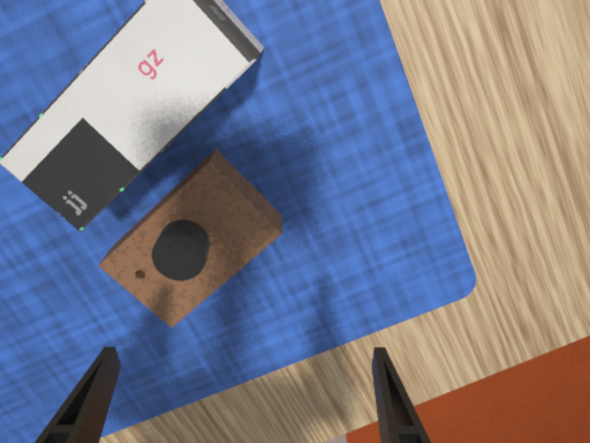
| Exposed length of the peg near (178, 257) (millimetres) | 14 mm |
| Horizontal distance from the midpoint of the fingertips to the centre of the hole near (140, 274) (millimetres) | 64 mm |
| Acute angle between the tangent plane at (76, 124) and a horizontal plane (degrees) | 0 degrees |
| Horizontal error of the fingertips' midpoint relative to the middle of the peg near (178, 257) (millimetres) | 38 mm |
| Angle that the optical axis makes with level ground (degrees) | 68 degrees |
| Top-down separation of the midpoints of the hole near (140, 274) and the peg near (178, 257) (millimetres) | 26 mm |
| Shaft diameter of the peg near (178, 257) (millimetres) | 22 mm |
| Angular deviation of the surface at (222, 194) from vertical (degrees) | 90 degrees |
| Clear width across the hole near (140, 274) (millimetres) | 4 mm |
